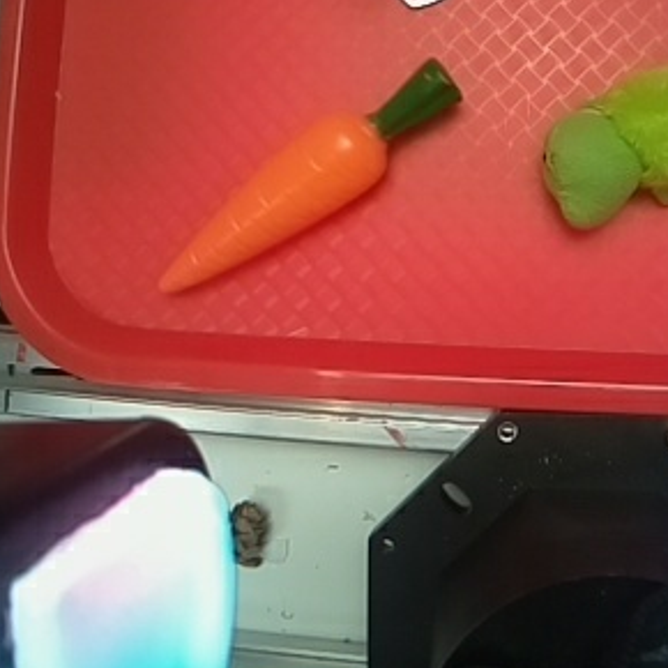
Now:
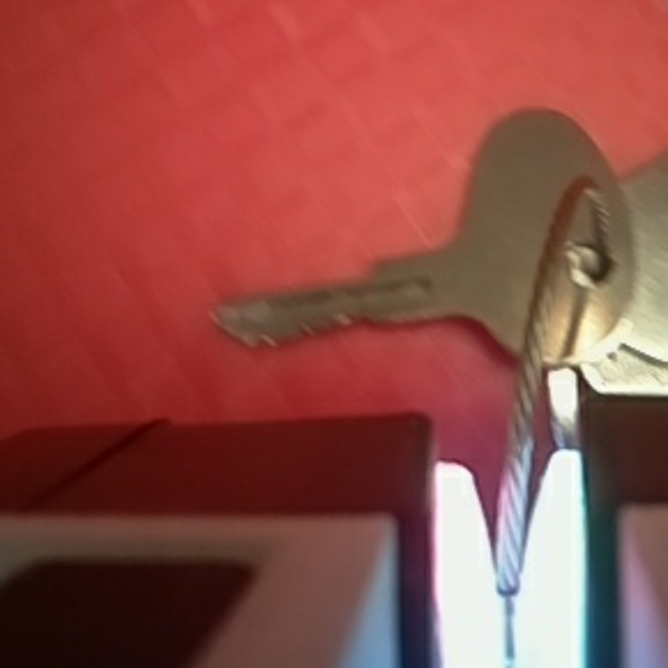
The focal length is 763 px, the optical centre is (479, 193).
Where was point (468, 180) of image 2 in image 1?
out of view
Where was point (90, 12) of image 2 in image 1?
out of view
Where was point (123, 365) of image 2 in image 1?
out of view
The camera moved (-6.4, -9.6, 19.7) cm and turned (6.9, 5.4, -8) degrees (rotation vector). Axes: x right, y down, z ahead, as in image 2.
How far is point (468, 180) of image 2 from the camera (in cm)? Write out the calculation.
In image 1: out of view, so can't triangulate
Depth: about 9.7 cm
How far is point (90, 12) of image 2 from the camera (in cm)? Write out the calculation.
In image 1: out of view, so can't triangulate
Depth: about 9.9 cm
